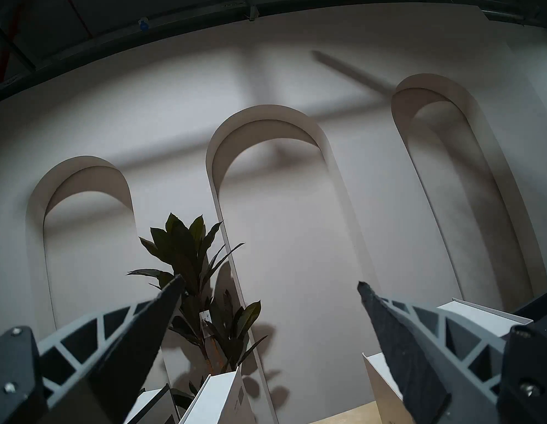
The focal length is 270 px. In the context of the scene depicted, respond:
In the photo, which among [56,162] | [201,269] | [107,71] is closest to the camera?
[201,269]

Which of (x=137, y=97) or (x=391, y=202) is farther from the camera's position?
(x=137, y=97)

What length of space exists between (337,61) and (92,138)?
70.31 inches

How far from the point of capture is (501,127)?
69.97 inches

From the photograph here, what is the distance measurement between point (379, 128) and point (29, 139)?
2.48m

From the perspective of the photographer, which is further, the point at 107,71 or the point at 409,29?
the point at 409,29

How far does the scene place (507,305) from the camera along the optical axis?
1.65m

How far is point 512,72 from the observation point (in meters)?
1.93

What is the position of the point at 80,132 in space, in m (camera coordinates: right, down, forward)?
(-1.317, -0.553, 1.689)

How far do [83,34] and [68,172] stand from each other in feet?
9.04

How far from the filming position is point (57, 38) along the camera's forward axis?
2.94 meters

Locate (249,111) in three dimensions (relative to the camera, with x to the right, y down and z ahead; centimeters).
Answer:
(-16.3, -67.8, 178.1)

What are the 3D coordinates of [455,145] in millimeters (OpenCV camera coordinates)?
(1411, -524, 1945)

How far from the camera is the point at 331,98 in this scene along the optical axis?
1787 millimetres

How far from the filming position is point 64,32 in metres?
2.92

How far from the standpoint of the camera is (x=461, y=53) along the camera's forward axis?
1947mm

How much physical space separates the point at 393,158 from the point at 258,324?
4.477 feet

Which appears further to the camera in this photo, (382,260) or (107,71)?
(107,71)

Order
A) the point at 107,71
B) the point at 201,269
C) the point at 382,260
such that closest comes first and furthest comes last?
the point at 201,269, the point at 382,260, the point at 107,71

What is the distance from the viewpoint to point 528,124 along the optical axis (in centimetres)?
179.9

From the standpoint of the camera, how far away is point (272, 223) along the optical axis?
1.77 meters

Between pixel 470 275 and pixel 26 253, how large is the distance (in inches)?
117.60

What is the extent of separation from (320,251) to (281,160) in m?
0.68
